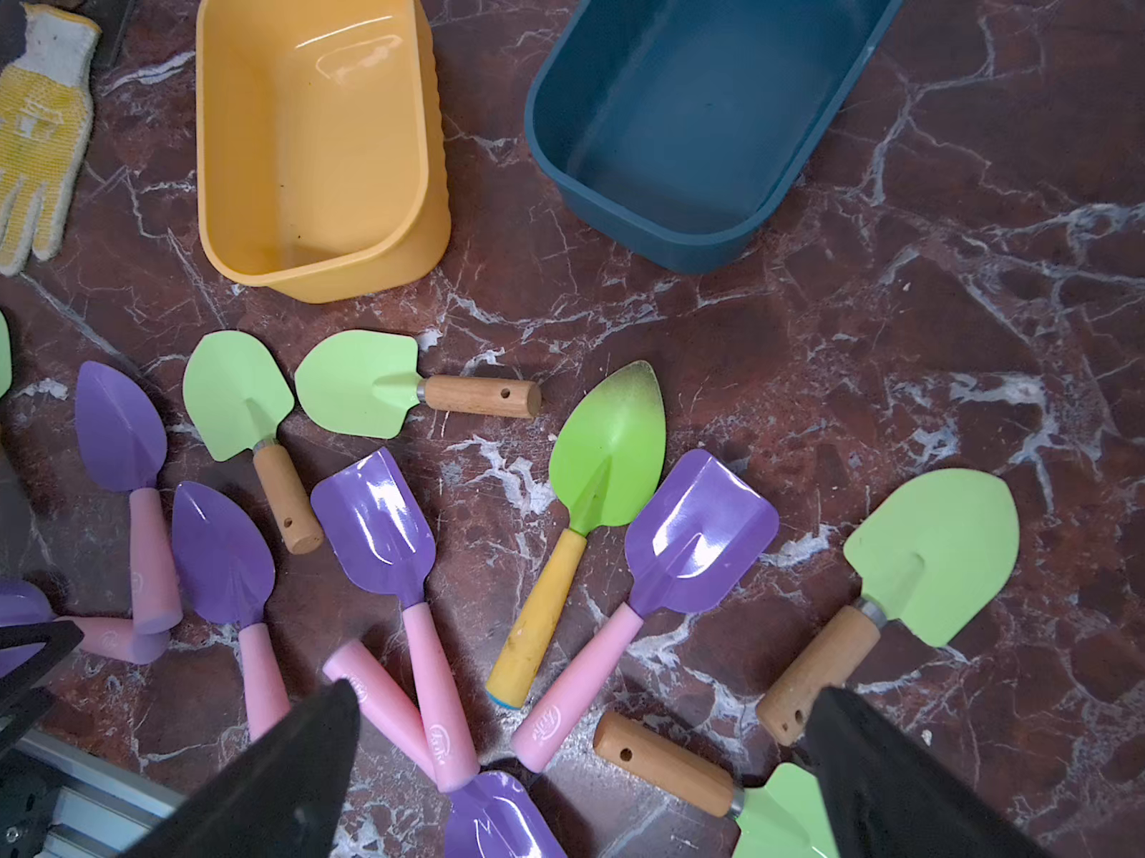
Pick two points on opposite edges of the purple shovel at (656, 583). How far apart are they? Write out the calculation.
Physical span ~ 19.9 cm
Opposite edges: (516, 755), (741, 481)
Apparent span = sqrt((741 - 516)**2 + (755 - 481)**2) = 355 px
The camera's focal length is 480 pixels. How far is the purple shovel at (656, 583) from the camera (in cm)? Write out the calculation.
Distance from the camera = focal length * physical span / apparent span = 480 * 19.9 / 355 = 26.9 cm
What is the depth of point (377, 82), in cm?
39.0
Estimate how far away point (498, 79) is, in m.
0.38
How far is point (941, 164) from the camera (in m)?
0.32
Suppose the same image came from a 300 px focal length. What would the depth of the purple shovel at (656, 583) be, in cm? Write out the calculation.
Distance from the camera = focal length * physical span / apparent span = 300 * 19.9 / 355 = 16.8 cm
